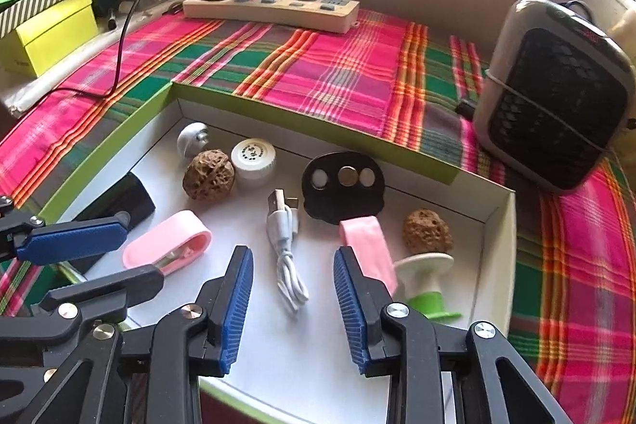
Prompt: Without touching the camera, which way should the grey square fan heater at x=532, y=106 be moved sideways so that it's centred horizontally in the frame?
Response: Left

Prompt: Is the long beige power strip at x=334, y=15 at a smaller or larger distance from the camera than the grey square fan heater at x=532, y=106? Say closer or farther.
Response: Farther

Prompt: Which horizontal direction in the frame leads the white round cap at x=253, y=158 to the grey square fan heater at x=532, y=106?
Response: Right

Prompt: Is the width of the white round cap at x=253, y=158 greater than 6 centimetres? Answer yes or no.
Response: No

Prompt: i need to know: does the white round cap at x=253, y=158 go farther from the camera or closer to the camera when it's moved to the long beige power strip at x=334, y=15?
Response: Farther

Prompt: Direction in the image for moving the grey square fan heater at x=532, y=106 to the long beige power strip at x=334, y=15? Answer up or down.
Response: Up

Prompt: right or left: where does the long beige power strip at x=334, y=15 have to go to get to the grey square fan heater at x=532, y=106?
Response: Right

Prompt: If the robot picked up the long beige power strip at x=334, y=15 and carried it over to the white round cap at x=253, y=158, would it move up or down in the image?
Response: Down

